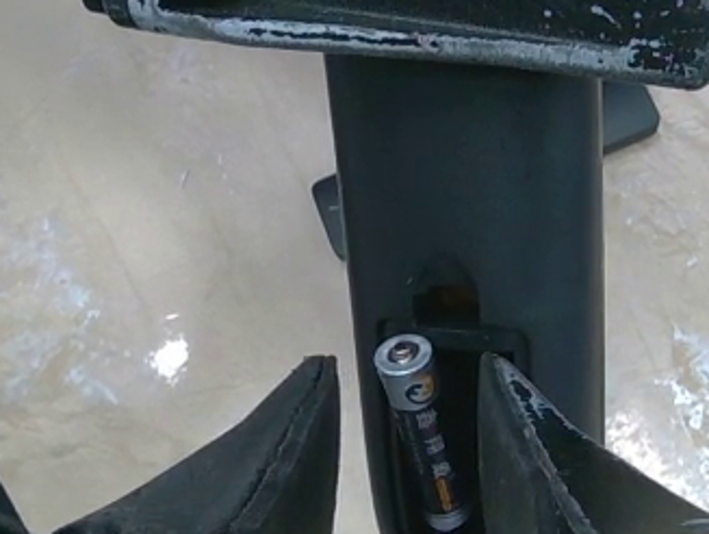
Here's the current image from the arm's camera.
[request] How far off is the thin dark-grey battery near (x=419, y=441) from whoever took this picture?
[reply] 5.9 inches
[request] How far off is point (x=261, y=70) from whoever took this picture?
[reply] 16.2 inches
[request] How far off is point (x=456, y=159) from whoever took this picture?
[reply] 5.3 inches
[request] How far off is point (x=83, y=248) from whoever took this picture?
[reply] 15.9 inches
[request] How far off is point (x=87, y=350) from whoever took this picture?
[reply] 15.4 inches
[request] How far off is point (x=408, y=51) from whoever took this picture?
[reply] 4.7 inches
